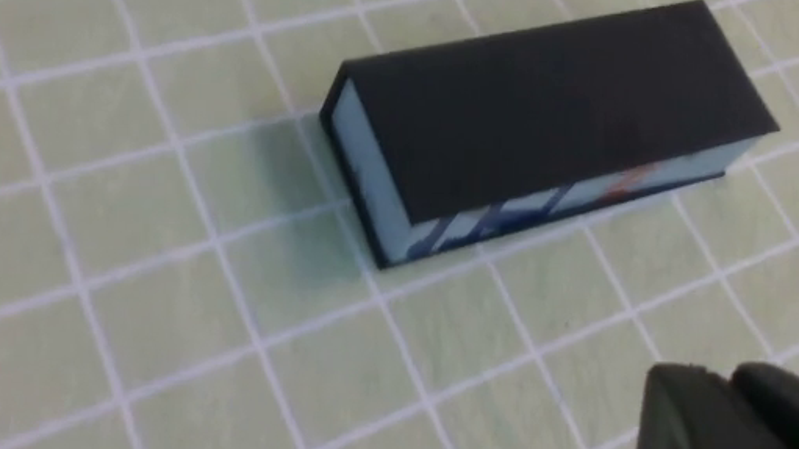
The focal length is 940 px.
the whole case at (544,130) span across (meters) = 0.07
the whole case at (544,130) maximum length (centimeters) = 17
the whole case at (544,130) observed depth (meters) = 0.34
